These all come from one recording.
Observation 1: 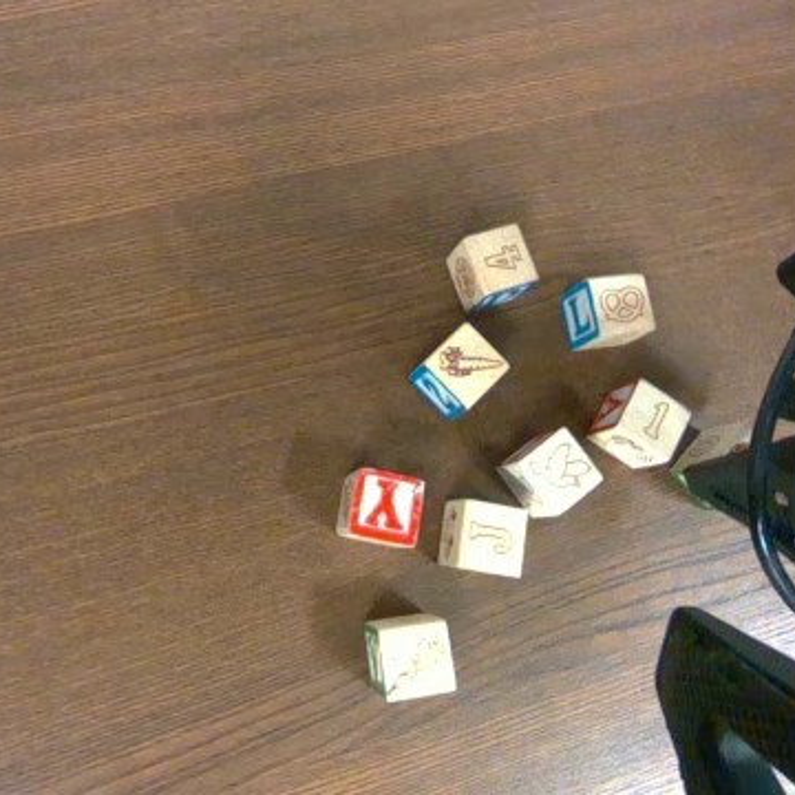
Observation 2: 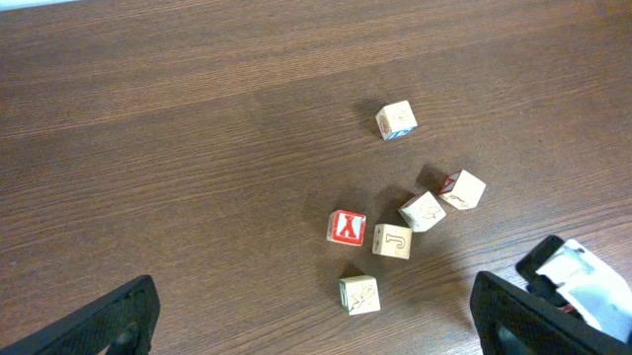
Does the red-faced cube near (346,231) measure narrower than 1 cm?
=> No.
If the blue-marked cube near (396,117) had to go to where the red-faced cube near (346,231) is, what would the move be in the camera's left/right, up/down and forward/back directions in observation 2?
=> Left: 6 cm, down: 12 cm, back: 3 cm.
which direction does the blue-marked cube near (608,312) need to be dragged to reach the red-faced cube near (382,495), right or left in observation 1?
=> Left.
